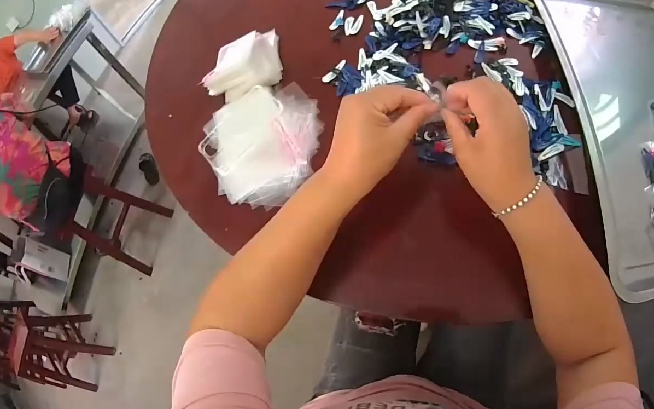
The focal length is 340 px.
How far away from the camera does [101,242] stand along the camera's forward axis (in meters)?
1.544

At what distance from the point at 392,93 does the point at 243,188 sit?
9.68 inches

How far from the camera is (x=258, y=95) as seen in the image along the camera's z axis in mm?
477

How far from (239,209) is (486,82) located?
0.341 meters

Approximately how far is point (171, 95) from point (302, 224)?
0.415 m

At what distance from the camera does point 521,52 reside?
1.364 feet

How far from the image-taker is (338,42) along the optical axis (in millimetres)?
510

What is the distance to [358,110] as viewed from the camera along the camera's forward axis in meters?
0.283

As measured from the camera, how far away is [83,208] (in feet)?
4.964

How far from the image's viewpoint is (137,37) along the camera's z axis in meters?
2.624

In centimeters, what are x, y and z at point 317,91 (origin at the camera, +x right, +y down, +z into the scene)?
(-1.6, -16.6, 48.0)

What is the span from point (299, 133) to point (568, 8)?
53.7 centimetres

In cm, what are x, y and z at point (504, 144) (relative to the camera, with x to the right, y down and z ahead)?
(14.9, -4.9, 25.2)

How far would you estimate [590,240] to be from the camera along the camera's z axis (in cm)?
27.0

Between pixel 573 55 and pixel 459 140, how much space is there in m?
0.346

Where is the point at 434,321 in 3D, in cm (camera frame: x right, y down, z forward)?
(21.2, 24.2, 63.3)

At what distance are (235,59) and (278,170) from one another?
0.227m

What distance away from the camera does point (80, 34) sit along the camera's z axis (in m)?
1.173
